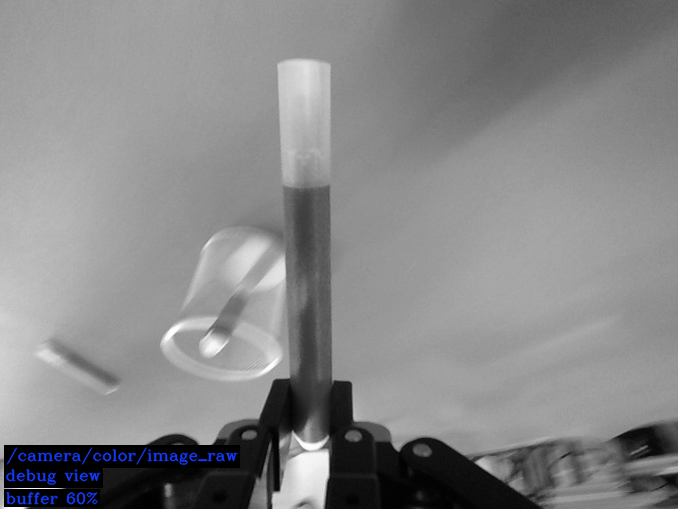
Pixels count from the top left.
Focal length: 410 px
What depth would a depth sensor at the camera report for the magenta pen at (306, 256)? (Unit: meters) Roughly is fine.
0.13 m
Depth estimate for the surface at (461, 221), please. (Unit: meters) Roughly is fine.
0.33 m
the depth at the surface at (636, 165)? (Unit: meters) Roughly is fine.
0.28 m
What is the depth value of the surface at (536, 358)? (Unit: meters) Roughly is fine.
0.49 m
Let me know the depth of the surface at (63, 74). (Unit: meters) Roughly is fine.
0.25 m
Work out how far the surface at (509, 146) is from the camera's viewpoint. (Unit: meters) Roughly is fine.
0.28 m
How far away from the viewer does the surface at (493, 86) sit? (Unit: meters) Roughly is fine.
0.25 m
